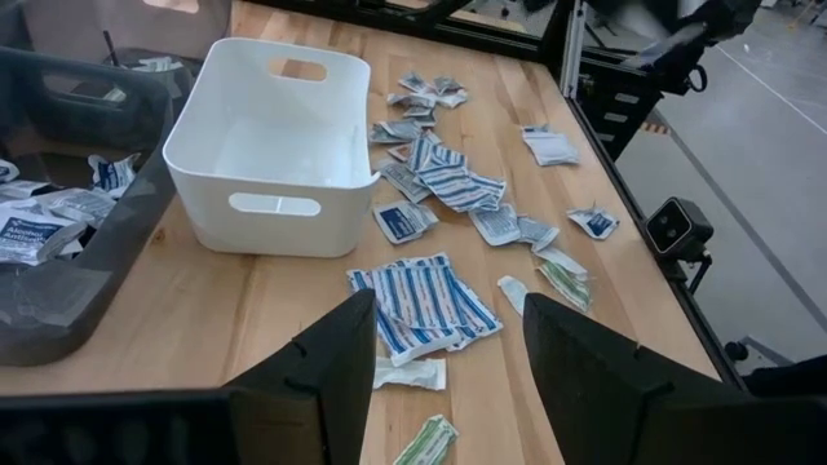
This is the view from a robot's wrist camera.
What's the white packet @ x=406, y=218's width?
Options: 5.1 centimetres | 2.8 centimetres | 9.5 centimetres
5.1 centimetres
